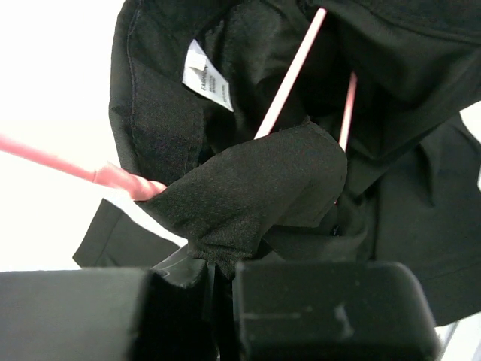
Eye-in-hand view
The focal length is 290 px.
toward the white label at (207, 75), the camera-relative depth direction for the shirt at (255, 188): farther
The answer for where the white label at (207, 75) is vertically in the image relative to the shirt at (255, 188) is up.
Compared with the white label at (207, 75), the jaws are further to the right in the image.
